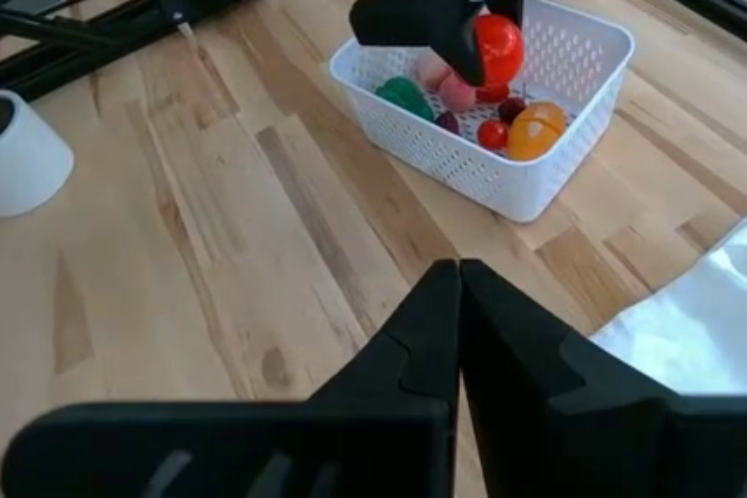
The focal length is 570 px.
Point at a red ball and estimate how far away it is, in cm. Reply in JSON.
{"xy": [497, 30], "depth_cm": 38.0}
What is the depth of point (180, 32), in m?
0.656
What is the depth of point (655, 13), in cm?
53.7
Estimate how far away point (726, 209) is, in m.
0.402
